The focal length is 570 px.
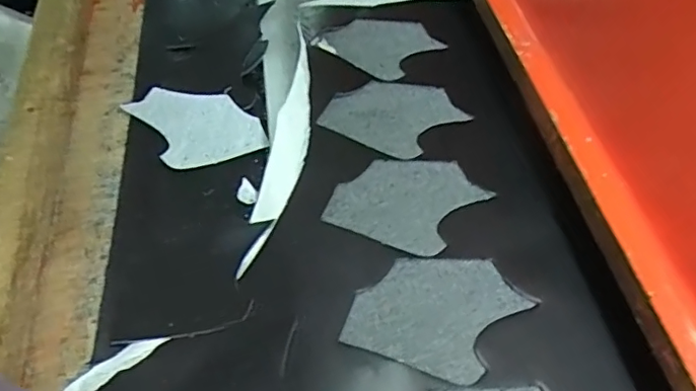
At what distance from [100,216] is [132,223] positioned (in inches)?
1.05

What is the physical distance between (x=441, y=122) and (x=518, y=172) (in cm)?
9.5

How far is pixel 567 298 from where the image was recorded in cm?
45.5

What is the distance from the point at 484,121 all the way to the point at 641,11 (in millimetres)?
188

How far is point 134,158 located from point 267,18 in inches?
8.83

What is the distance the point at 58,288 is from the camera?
1.457 ft

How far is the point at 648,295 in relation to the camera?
386 millimetres

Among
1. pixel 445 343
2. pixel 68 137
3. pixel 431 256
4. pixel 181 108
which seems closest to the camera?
pixel 445 343

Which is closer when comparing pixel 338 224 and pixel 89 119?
pixel 338 224

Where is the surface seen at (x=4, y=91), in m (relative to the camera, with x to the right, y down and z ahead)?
(-0.797, -0.241, 1.317)

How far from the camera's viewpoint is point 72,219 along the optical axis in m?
0.491

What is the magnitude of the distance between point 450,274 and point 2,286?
1.110 ft

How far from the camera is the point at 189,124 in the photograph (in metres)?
0.570

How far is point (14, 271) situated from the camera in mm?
424

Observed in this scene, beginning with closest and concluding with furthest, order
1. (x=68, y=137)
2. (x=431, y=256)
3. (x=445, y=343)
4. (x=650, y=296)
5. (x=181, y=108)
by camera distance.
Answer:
(x=650, y=296) < (x=445, y=343) < (x=431, y=256) < (x=68, y=137) < (x=181, y=108)

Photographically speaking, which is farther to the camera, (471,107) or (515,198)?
(471,107)

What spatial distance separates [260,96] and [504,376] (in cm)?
38.4

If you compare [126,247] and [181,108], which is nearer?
[126,247]

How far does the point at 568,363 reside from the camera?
421 mm

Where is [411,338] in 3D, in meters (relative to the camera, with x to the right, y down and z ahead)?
(0.048, 0.108, 0.426)

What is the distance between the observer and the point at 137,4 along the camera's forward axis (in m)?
0.641

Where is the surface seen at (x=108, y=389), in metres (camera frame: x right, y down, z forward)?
(-0.168, 0.136, 0.397)

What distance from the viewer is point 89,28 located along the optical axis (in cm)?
60.9
